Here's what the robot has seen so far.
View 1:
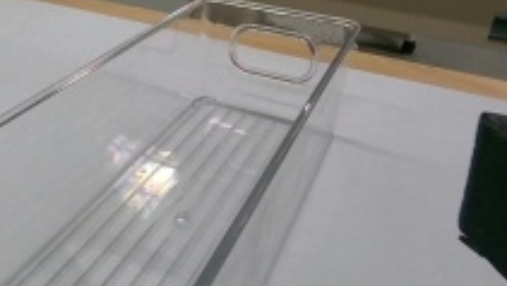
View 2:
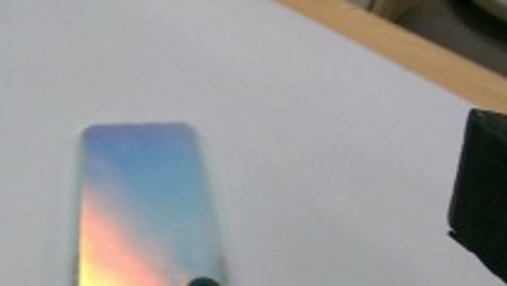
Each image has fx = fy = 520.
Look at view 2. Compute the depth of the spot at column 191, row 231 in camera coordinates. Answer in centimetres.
28.5
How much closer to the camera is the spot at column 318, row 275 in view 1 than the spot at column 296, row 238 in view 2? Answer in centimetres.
6.4
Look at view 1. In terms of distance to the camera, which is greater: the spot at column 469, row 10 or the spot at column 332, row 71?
spot at column 469, row 10
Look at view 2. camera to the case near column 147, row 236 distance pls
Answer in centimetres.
27.5
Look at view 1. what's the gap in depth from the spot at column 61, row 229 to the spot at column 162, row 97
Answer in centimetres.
7.1
